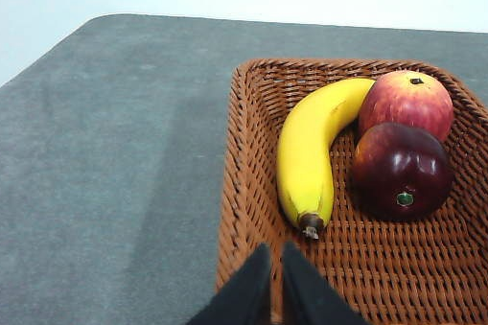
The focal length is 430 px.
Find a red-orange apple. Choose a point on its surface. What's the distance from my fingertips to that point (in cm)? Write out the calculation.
Where the fingertips would meet: at (280, 255), depth ≈ 12.3 cm
Red-orange apple: at (406, 102), depth ≈ 31.9 cm
Ahead = object depth - fingertip depth = 31.9 - 12.3 = 19.6 cm
Right of the fingertips ≈ 9.4 cm
Down from the fingertips ≈ -6.6 cm
Straight-line distance = √(ahead² + right² + down²) = √(19.6² + 9.4² + (-6.6)²) = 22.7 cm
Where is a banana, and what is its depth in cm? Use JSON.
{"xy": [313, 155], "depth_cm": 29.6}
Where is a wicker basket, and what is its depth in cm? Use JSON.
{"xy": [442, 285], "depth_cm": 25.8}
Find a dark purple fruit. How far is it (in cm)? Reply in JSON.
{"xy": [401, 170], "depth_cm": 27.2}
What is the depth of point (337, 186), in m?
0.333
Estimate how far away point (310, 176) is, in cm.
27.9
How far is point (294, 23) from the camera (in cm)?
71.1
